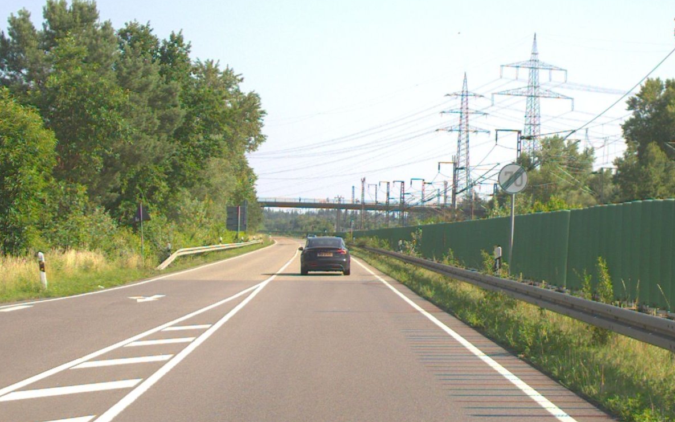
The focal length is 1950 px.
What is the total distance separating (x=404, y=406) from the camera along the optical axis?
1696cm

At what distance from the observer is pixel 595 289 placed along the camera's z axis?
27.9 m

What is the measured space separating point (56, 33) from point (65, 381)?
5951 centimetres

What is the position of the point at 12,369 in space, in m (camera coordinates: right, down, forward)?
(-3.48, 1.68, 20.86)

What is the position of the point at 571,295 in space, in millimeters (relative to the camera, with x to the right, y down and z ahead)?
(3435, 1240, 28619)

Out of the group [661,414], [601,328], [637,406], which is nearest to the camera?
[661,414]

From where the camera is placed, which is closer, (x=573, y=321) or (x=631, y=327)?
(x=631, y=327)

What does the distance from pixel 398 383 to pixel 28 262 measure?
35087 mm

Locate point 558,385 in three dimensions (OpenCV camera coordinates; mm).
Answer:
(2198, 1721, 19355)

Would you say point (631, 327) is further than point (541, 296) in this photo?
No

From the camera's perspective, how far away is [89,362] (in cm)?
2221

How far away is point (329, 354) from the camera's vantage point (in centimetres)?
2385

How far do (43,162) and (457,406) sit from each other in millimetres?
43253

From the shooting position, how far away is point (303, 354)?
2384cm

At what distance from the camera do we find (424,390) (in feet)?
61.3

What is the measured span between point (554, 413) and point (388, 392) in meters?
2.29

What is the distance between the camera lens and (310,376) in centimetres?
2031

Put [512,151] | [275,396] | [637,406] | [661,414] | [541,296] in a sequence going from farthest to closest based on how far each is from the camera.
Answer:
1. [512,151]
2. [541,296]
3. [275,396]
4. [637,406]
5. [661,414]

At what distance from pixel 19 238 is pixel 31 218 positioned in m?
2.01

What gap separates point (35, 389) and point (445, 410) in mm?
4333

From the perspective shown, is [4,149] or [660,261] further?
[4,149]

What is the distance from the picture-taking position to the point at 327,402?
56.3ft

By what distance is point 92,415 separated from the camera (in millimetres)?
15786
